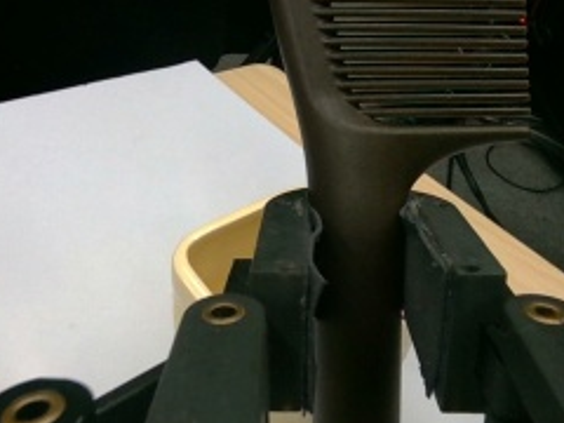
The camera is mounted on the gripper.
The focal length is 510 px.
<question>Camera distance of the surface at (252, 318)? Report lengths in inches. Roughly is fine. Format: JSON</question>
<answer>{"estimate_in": 3}</answer>
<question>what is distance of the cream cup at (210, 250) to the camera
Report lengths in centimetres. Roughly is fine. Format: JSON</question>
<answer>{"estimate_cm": 22}</answer>
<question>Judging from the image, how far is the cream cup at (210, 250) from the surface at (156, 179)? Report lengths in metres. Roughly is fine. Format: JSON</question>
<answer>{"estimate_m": 0.20}</answer>
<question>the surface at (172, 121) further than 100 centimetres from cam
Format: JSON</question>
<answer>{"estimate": false}</answer>
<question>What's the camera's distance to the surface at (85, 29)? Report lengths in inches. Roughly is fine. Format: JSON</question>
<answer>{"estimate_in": 34}</answer>
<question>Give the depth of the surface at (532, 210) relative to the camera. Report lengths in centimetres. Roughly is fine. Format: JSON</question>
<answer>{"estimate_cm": 147}</answer>
